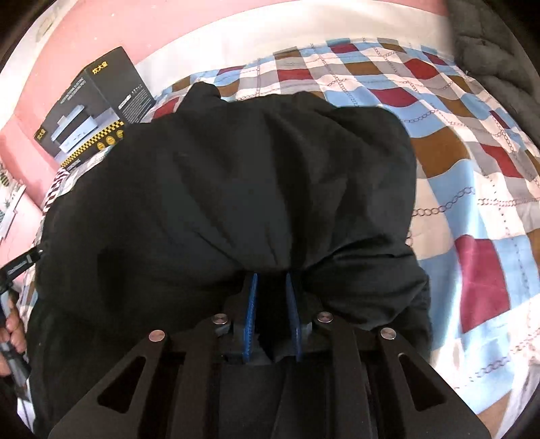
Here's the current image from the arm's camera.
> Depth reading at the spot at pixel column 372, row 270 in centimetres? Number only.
9.8
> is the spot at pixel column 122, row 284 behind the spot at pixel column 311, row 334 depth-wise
Yes
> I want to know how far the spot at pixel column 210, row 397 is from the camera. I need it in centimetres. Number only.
3.9
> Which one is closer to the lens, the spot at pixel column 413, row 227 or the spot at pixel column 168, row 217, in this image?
spot at pixel column 168, row 217
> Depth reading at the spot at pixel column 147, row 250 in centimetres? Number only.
10.1
